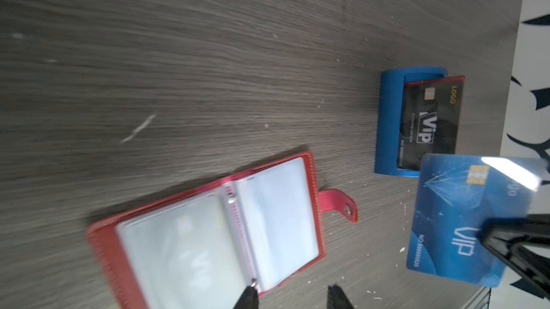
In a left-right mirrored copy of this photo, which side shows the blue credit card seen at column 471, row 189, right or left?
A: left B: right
A
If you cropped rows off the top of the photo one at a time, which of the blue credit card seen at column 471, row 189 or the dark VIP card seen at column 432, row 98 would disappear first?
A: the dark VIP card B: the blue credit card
A
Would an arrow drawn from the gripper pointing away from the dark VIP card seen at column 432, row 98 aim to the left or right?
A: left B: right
A
